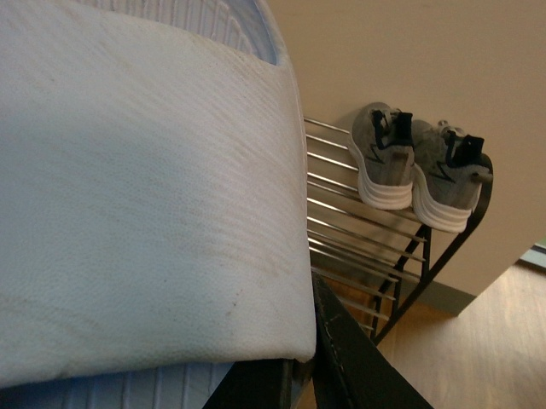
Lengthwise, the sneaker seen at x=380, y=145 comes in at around 16.6 cm.
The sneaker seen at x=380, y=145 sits 50.4 cm from the camera.
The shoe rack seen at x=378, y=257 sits 85.0 cm from the camera.
